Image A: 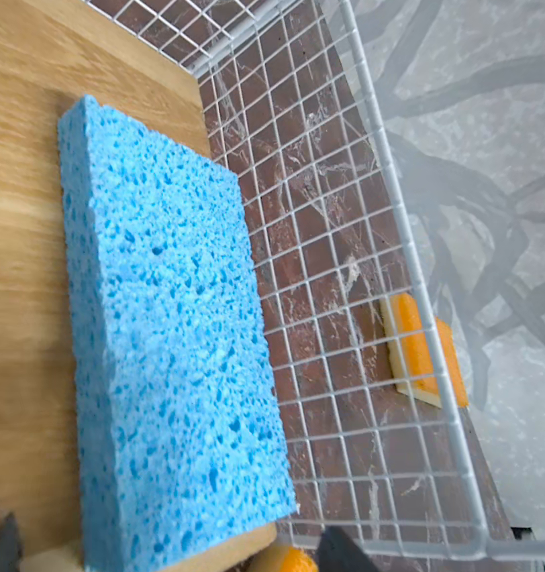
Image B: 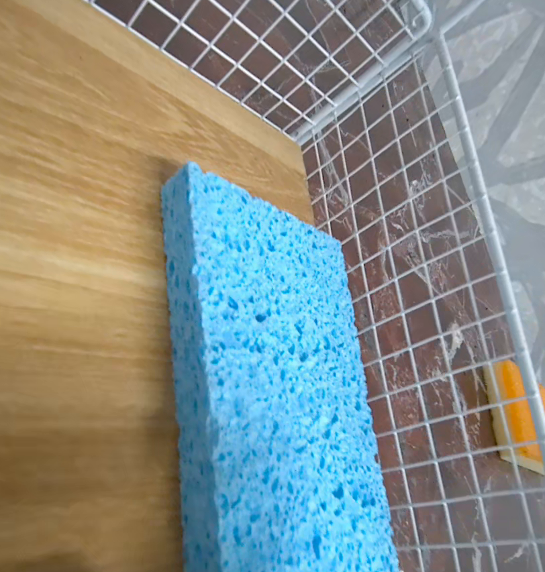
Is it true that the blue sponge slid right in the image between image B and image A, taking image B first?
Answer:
No.
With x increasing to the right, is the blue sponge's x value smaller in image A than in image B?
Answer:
Yes.
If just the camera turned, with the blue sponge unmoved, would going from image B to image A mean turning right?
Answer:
Yes.
